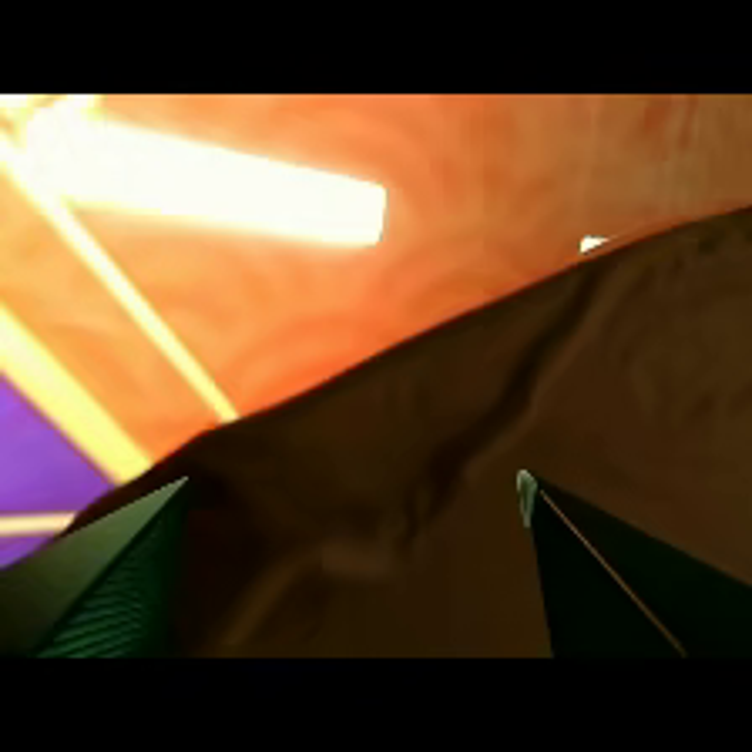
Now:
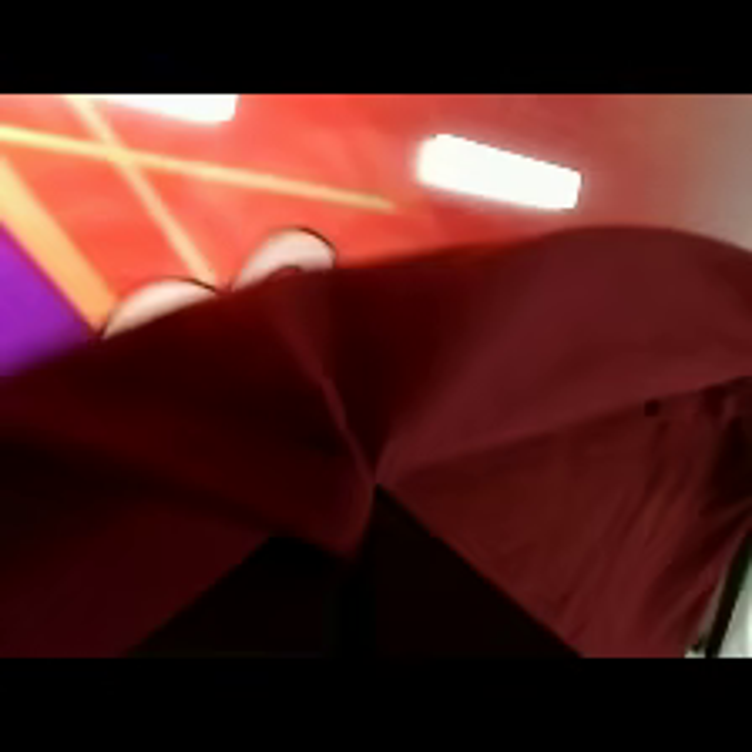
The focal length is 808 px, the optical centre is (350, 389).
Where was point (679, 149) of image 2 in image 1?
out of view
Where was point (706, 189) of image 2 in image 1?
out of view
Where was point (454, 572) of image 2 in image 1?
on the gripper
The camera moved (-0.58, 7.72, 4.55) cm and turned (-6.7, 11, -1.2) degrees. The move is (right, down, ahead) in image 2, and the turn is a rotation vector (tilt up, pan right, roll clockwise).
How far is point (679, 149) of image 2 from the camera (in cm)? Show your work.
Match in image 1: out of view, so can't triangulate
Estimated depth ≈ 50.8 cm
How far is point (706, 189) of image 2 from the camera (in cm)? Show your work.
Match in image 1: out of view, so can't triangulate
Estimated depth ≈ 54.4 cm
